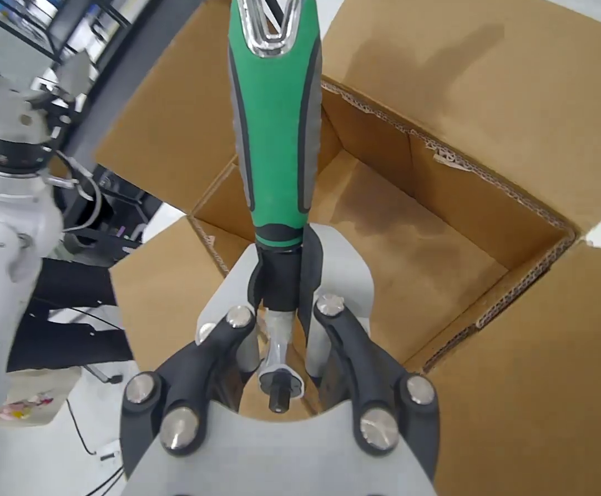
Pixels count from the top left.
the point at 524,330 range from camera	18 cm.
the box at 445,250 distance from viewpoint	35 cm.
z offset the point at 469,450 from the point at 250,65	10 cm.
est. distance the box at 445,250 to the point at 469,450	22 cm.
the point at 102,435 distance from viewpoint	137 cm.
lens-to-point at 438,297 distance	34 cm.
real distance the point at 513,457 to the point at 300,19	26 cm.
nearer to lens (the point at 513,457 / the point at 300,19)	The point at 300,19.
